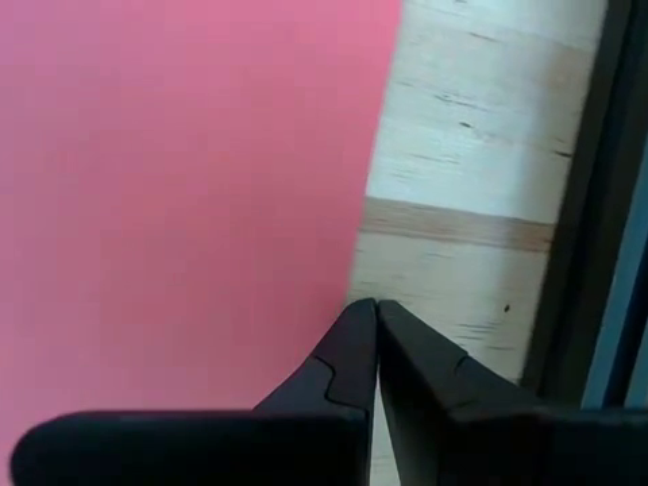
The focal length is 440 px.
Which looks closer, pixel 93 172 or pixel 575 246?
pixel 93 172

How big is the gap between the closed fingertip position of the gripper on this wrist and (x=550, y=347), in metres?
0.045

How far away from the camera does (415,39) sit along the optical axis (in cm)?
9.0

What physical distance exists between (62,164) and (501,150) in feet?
0.299

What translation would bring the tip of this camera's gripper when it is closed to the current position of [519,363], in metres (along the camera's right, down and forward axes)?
(0.036, 0.012, 0.001)

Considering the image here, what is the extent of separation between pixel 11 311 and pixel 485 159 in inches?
4.08

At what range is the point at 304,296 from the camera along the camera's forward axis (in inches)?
3.83

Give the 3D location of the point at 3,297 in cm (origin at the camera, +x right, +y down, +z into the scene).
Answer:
(-6.3, 1.1, 8.7)

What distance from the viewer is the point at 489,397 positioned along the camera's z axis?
0.196ft

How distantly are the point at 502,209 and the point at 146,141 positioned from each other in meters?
0.078

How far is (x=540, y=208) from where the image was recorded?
0.102 meters

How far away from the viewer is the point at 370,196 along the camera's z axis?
95 mm

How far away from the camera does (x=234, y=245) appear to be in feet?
0.304

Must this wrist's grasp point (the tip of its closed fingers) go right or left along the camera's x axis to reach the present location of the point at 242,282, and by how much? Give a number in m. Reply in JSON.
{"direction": "left", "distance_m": 0.031}

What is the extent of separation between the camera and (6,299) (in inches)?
3.42

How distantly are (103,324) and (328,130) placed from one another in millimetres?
61

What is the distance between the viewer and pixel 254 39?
86 mm

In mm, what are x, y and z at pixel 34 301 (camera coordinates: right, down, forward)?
(-57, 12, 88)

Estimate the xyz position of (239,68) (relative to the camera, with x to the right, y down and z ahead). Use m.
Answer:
(-0.016, -0.034, 0.086)

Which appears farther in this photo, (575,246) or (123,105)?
(575,246)

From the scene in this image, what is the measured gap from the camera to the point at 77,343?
3.57 inches

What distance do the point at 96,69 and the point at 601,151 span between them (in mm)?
111
